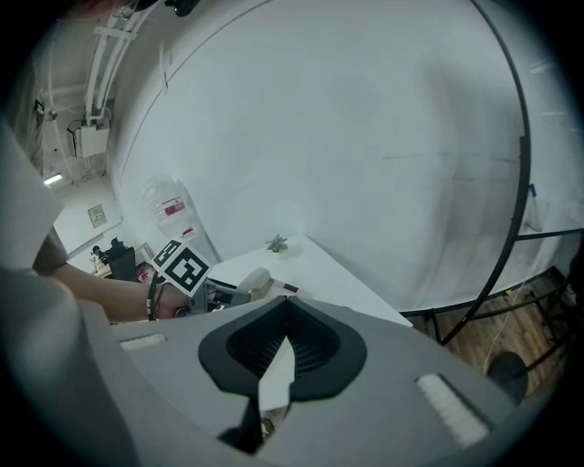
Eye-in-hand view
> Tell me which of the spot at pixel (282, 286) and the spot at pixel (365, 244) sits nearer to the lens.
the spot at pixel (282, 286)
> In this picture, how far from the camera is the spot at pixel (282, 266)?
50.3 cm
> In three-dimensional space, how far apart are the spot at pixel (300, 112) and the spot at pixel (282, 286)?
63.4 cm
> Checking: how far is the spot at pixel (237, 295) from my camera right now?
25.1 cm
> Straight-line distance, the spot at pixel (382, 158) to the spot at pixel (237, 295)?
64.6 cm
> Would you say the spot at pixel (353, 307) or the spot at pixel (300, 112) is farther from the camera?
the spot at pixel (300, 112)
> In the actual world, the spot at pixel (353, 307) is how far from the spot at pixel (282, 266)?
28.6 cm
